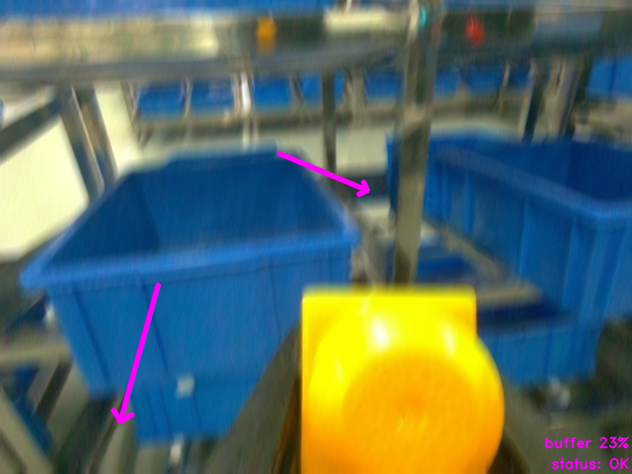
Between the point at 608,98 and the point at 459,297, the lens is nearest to the point at 459,297.
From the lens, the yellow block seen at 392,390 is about 6.2 centimeters away.
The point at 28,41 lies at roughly 44.4 centimeters from the camera.
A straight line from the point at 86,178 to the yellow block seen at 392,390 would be 137.6 centimeters long.
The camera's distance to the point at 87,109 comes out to 112.4 centimeters.
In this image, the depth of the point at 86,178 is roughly 125.1 centimeters.
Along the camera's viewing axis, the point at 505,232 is 71.9 centimeters out.
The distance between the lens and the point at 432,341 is 6.4 centimeters.
